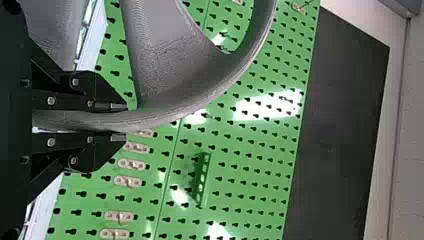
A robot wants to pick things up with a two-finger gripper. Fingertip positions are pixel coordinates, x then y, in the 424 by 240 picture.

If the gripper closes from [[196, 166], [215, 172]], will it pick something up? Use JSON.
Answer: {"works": true}

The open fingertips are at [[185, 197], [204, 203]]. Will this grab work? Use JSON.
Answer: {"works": false, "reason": "off_balance"}

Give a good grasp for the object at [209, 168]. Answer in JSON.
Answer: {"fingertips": [[195, 166], [212, 185]]}

